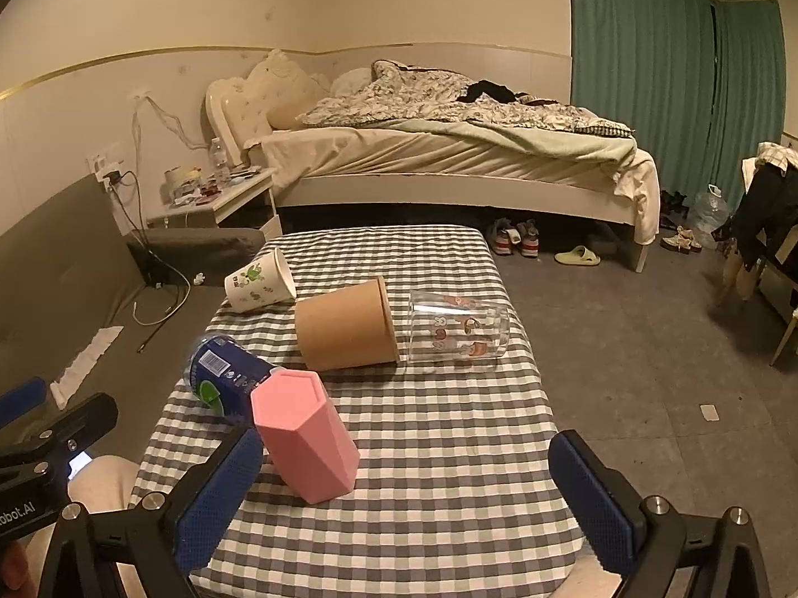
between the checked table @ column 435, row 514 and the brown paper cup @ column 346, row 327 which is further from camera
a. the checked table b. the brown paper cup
b
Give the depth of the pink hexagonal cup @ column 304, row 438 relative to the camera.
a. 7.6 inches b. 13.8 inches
a
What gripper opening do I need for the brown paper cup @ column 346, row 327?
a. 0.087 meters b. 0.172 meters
a
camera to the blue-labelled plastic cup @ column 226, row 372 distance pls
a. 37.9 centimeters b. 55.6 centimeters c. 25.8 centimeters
c
